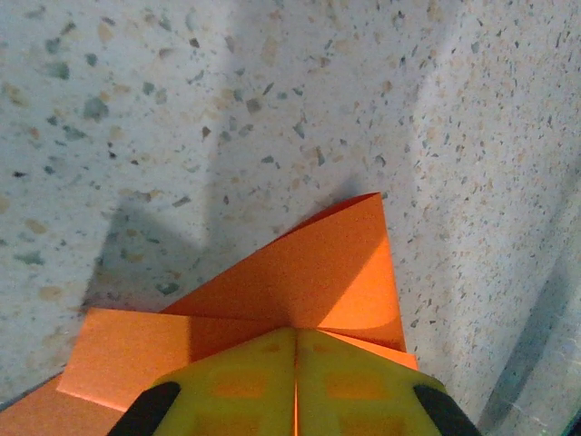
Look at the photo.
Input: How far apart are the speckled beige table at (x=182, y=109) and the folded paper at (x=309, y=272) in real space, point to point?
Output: approximately 1.9 inches
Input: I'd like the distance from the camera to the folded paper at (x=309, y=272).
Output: approximately 3.5 inches
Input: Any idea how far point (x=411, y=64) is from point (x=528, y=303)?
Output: approximately 6.5 inches
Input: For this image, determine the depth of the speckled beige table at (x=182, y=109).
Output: approximately 2.5 inches
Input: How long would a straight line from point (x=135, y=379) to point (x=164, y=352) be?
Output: approximately 0.3 inches
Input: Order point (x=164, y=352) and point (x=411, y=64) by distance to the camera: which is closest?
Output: point (x=164, y=352)
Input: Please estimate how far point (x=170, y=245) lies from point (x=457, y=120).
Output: approximately 3.9 inches
